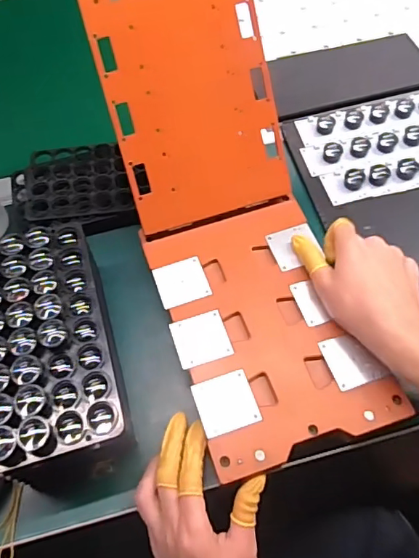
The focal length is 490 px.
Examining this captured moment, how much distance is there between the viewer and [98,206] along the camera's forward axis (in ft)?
1.72

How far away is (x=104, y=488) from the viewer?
1.404 feet

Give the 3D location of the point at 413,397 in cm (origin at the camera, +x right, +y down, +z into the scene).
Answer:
(16.8, 9.6, 42.9)

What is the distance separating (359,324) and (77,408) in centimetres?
23.7

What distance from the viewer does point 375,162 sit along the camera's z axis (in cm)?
57.1

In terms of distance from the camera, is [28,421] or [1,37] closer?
[28,421]

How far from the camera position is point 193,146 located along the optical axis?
1.547 feet

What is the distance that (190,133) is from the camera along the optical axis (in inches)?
18.36

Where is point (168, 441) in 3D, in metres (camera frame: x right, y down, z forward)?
(-0.035, 0.135, 0.424)

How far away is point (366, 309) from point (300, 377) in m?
0.08

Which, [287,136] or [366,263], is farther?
[287,136]

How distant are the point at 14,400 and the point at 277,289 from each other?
250mm

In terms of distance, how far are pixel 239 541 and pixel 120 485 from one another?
0.10 meters

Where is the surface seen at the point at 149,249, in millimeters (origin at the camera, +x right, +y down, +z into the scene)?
(-61, -30, 493)

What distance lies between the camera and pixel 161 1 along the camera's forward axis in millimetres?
419

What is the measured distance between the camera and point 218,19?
437mm

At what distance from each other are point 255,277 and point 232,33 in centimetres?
23.4

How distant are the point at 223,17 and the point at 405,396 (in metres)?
0.37

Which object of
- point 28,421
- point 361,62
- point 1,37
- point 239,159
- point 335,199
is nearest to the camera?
point 28,421

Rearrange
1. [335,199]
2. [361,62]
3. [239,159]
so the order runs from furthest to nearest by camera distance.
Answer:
[361,62]
[335,199]
[239,159]

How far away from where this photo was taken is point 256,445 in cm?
41.3

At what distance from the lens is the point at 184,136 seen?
0.47 m

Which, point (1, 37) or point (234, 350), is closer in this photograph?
point (234, 350)
